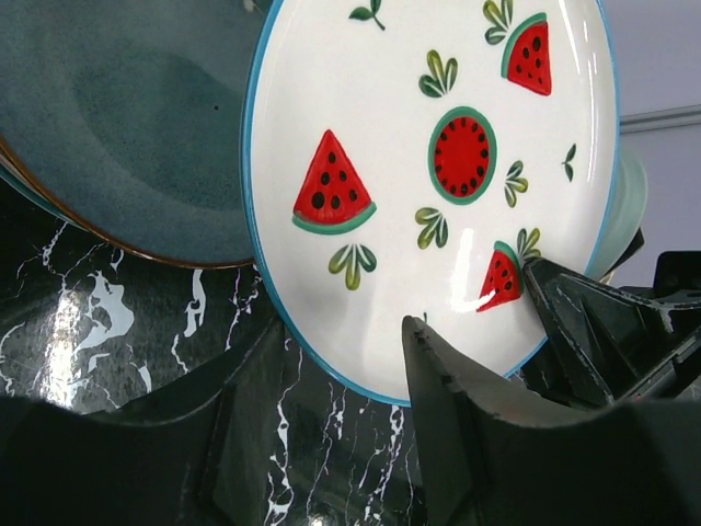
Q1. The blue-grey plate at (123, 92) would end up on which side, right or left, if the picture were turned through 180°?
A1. right

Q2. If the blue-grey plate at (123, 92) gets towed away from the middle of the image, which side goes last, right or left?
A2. right

